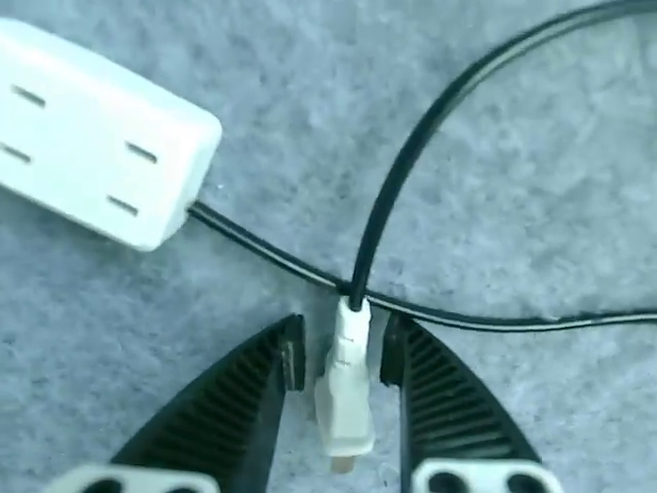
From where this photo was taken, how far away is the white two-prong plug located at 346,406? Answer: It's roughly 117 mm from the lens.
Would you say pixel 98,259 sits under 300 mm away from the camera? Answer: Yes.
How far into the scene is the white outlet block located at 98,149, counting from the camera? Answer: Roughly 91 mm from the viewpoint.
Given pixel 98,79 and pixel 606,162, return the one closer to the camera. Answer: It looks like pixel 98,79 is nearer.
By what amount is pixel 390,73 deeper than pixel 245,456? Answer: Roughly 22 mm farther from the camera.
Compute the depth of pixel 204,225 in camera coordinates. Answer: Around 119 mm.
